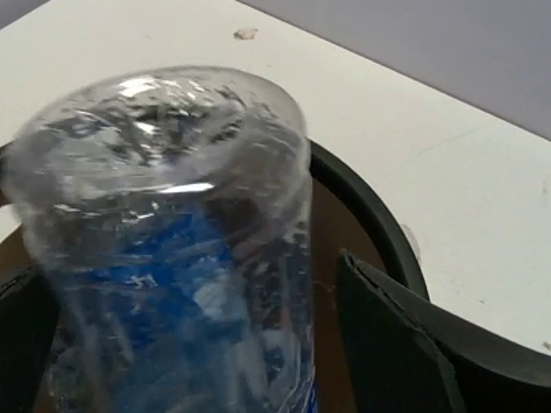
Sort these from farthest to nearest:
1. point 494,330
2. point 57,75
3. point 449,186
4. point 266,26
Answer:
point 266,26
point 57,75
point 449,186
point 494,330

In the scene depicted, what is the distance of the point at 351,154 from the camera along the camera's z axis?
0.553m

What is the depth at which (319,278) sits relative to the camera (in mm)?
238

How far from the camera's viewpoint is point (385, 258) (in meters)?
0.190

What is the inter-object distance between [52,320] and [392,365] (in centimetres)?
8.7

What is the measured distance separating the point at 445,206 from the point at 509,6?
195mm

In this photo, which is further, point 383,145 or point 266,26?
point 266,26

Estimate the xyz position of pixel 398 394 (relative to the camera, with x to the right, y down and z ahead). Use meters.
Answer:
(0.023, 0.035, 0.101)

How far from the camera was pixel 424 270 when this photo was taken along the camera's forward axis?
475 mm

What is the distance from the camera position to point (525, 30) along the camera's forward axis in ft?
1.713

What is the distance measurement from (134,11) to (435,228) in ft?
1.567

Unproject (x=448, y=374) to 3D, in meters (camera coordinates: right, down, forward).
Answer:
(0.025, 0.025, 0.081)

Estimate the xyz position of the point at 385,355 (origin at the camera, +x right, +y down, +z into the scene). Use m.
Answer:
(0.022, 0.030, 0.108)

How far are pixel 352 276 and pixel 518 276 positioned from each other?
0.392 meters

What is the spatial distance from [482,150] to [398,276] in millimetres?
422

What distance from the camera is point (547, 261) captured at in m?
0.487

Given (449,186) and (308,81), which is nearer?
(449,186)

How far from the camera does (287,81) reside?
618mm

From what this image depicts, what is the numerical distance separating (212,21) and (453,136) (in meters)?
0.335

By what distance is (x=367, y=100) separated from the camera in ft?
1.976

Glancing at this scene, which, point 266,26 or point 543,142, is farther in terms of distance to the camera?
point 266,26

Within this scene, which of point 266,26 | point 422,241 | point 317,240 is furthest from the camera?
point 266,26

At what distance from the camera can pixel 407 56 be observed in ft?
2.022
